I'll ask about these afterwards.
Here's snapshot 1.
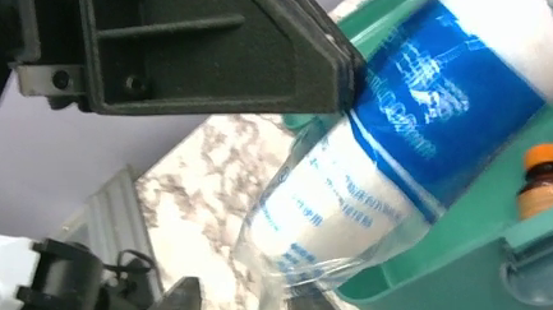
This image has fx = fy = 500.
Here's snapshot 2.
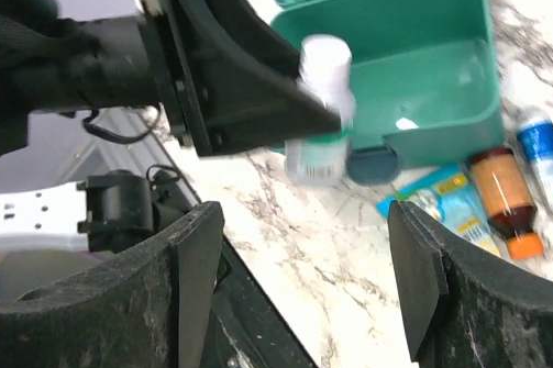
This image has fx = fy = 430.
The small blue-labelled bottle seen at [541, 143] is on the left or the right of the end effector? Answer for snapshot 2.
Right
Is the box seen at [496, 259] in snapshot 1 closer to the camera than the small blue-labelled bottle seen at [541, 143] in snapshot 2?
Yes
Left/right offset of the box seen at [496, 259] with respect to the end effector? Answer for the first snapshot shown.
0.127 m right
